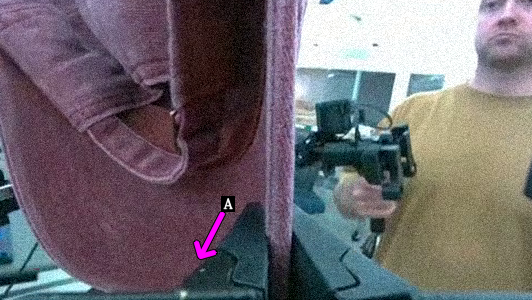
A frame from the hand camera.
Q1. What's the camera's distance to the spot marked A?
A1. Maybe 15.6 cm.

